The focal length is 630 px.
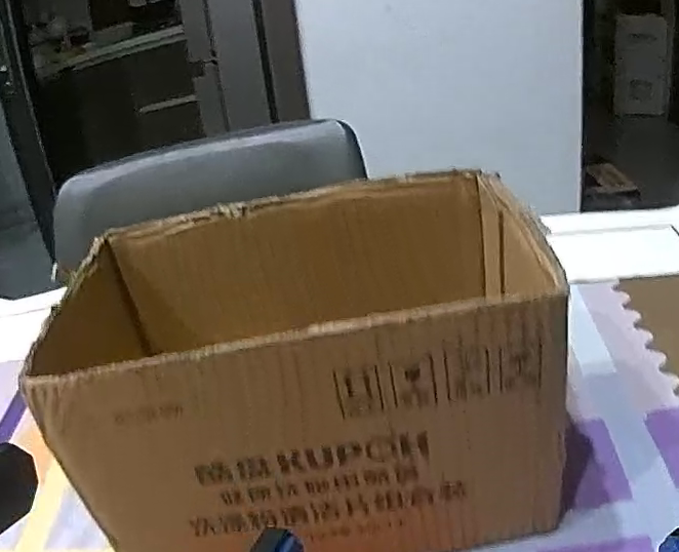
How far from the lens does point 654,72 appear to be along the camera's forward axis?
3.09 m

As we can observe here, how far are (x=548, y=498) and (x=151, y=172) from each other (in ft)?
1.88

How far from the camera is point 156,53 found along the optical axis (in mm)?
3230

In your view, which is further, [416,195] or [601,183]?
[601,183]

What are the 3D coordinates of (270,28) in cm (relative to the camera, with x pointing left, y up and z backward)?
(16.6, 52.6, -127.8)

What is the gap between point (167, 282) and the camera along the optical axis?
0.38 metres

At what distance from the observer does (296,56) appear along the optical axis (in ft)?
4.29

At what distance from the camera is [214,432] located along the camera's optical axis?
254 mm

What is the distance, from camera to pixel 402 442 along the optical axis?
0.850ft

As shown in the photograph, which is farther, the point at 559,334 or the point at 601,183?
the point at 601,183

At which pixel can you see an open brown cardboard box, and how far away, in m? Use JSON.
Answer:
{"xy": [308, 397], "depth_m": 0.246}

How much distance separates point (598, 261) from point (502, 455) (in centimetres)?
33.5

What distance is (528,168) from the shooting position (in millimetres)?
1401

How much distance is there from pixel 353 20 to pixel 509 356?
117.0cm

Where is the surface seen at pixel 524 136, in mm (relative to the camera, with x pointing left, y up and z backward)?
(-403, 321, -1362)

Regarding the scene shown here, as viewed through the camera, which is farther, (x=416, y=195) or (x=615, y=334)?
(x=615, y=334)

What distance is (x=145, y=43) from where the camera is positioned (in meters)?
3.19

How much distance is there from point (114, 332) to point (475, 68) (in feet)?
3.71
